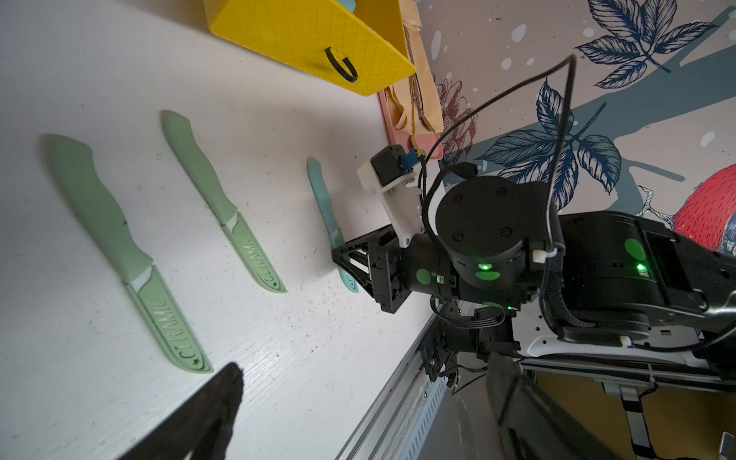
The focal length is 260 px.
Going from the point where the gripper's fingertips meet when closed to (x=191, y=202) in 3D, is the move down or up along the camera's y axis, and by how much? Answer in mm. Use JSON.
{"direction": "up", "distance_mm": 67}

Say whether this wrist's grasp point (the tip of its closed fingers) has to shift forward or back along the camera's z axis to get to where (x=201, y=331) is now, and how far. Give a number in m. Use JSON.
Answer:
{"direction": "forward", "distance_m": 0.106}

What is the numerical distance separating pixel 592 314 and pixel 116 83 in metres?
0.360

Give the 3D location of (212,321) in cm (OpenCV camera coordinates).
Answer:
(-12.4, 7.3, 20.8)

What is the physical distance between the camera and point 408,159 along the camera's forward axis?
251mm

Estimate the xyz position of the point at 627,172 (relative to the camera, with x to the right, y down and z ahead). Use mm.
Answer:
(574, -108, 566)

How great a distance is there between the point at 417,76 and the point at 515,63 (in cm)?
24.0

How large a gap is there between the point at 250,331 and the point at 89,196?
14.5cm

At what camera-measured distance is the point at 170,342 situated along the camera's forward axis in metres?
0.183

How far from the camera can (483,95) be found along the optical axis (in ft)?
2.251

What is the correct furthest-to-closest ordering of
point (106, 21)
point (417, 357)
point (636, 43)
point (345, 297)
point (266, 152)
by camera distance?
point (636, 43) → point (417, 357) → point (345, 297) → point (266, 152) → point (106, 21)

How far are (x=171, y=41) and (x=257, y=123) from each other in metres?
0.086

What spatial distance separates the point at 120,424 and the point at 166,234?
114 mm

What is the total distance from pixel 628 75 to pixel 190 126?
2.582ft

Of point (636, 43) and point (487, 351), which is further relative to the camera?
point (636, 43)

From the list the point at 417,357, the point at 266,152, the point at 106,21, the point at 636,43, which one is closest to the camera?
the point at 106,21

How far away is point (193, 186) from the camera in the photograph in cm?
21.3

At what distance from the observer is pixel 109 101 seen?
0.589 ft

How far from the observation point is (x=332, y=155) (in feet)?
1.166

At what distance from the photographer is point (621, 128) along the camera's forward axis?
1.820 feet

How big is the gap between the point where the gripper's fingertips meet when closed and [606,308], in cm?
17.0

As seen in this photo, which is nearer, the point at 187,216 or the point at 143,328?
the point at 143,328

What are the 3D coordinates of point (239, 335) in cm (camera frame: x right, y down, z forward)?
(-10.9, 8.9, 22.3)

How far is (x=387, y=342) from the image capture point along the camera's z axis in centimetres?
38.9

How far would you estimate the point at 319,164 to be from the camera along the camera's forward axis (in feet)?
1.092

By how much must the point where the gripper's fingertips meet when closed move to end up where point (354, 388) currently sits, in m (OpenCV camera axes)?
(-0.015, 0.139, 0.223)

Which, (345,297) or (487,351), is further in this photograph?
(487,351)
